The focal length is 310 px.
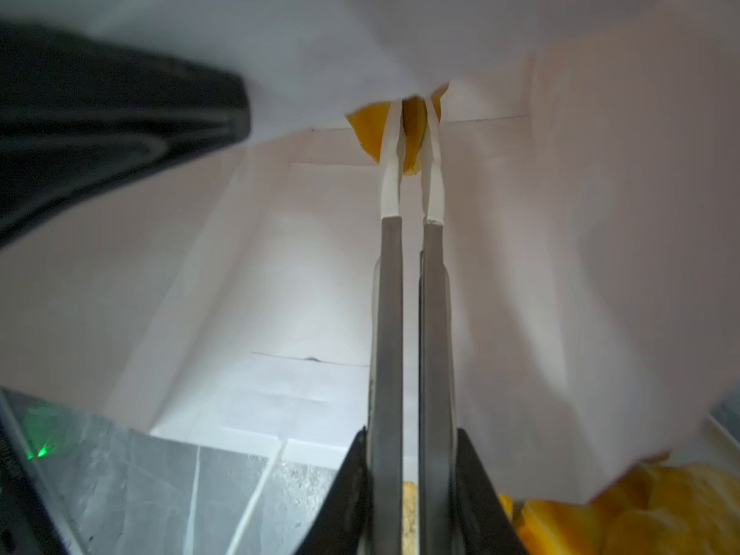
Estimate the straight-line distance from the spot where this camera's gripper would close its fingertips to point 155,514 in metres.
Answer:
0.253

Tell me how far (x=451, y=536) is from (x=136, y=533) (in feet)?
0.945

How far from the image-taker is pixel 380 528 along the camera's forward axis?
66 millimetres

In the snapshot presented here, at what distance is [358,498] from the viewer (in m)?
0.067

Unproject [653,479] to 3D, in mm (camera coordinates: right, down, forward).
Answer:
(157, 105, 156)

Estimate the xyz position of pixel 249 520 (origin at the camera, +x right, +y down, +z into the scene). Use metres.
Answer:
(-0.083, 0.160, 0.238)

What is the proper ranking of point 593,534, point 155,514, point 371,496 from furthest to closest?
point 155,514, point 593,534, point 371,496

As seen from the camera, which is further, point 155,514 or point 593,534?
point 155,514

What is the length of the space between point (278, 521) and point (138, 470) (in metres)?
0.116

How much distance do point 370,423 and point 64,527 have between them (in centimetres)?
32.0

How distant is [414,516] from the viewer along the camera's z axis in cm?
7.0

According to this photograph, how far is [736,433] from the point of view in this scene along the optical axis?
0.189m

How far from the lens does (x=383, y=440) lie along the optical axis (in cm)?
7.2

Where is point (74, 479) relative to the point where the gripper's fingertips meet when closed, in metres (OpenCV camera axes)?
(-0.230, 0.094, 0.175)

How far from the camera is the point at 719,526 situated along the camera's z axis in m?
0.122

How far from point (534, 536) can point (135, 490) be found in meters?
0.279

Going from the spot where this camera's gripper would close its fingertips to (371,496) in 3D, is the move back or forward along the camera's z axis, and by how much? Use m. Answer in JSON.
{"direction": "back", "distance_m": 0.024}

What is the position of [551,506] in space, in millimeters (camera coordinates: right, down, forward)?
(105, 124, 171)

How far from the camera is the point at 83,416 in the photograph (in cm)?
28.3

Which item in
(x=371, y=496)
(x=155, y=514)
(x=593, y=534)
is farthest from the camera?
(x=155, y=514)

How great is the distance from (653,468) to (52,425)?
42.8 centimetres

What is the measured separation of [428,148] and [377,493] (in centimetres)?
10.2

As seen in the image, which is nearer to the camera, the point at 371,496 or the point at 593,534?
the point at 371,496

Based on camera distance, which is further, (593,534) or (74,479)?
(74,479)

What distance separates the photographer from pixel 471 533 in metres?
0.054

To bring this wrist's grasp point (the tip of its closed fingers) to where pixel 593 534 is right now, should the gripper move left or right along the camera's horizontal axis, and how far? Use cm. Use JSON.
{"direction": "right", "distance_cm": 10.6}

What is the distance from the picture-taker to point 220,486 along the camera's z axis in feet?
0.813
